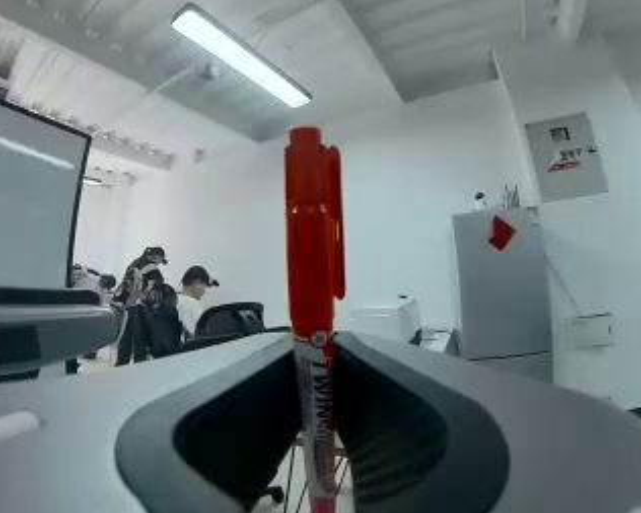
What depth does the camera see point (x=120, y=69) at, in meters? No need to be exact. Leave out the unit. 1.84
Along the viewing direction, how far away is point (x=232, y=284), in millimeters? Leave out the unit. 3377
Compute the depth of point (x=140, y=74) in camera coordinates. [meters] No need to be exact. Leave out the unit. 1.98
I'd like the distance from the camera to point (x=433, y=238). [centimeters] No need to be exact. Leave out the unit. 230
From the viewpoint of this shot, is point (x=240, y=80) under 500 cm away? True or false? true
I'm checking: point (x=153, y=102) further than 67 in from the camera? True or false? true
